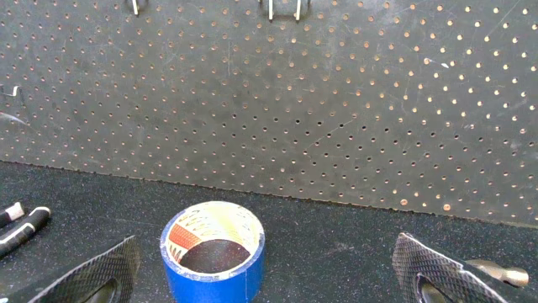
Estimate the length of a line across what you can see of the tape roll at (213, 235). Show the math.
True size ≈ 8.5 cm
Edge pixels: (160, 252), (263, 252)
Size in pixels = 263 − 160 = 103 px
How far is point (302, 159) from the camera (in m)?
0.350
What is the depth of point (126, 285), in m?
0.088
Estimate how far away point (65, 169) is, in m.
0.415
